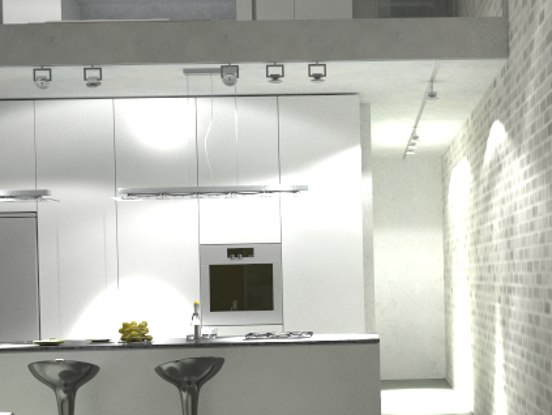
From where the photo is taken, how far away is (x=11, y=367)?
819 cm

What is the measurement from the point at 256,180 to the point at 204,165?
1.52ft

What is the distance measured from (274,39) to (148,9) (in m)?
4.90

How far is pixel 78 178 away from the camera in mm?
10166

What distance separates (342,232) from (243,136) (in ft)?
3.89

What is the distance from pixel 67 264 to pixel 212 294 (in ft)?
4.13

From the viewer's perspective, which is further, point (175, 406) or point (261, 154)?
point (261, 154)

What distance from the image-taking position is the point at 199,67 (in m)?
8.81

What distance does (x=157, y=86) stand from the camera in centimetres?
969

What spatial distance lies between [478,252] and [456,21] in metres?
3.04

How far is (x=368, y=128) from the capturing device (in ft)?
35.0

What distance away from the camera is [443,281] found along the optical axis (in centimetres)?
1553

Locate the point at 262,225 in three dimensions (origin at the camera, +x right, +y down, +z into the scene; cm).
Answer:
(-11, 15, 1003)

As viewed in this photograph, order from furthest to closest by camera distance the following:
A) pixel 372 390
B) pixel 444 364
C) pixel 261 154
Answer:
pixel 444 364, pixel 261 154, pixel 372 390

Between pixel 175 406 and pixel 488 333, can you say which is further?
pixel 488 333

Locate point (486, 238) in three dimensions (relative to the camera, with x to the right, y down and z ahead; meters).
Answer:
(1.87, 0.27, 10.18)

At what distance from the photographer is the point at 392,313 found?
15.6 metres

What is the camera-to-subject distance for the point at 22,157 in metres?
10.2

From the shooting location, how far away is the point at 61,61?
8696 mm

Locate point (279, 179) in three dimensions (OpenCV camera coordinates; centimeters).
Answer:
(4, -24, 1013)

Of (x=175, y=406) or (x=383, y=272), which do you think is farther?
(x=383, y=272)

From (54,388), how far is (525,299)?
10.5 feet

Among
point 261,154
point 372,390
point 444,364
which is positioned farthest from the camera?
point 444,364
